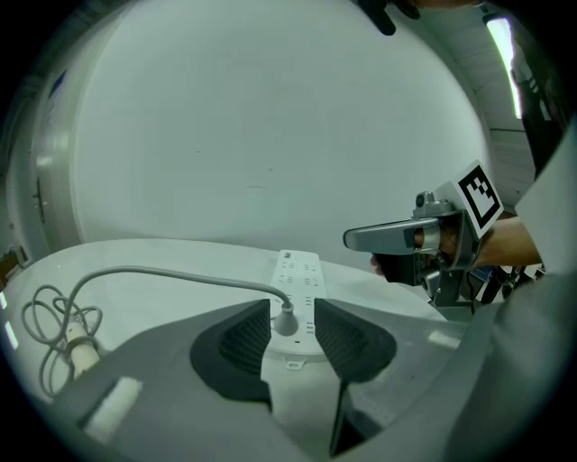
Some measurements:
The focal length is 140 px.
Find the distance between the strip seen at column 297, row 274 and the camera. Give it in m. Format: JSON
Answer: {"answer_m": 0.234}
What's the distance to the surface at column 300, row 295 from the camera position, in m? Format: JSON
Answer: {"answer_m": 0.189}
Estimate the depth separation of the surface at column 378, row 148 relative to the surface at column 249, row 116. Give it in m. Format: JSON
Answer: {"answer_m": 0.080}
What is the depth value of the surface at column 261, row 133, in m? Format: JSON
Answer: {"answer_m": 0.300}
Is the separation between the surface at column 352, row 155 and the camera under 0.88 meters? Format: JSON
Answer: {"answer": true}
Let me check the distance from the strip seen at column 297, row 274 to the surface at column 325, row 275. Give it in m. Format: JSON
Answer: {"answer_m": 0.075}
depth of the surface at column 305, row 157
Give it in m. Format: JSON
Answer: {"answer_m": 0.340}
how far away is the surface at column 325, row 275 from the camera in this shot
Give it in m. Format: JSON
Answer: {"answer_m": 0.275}
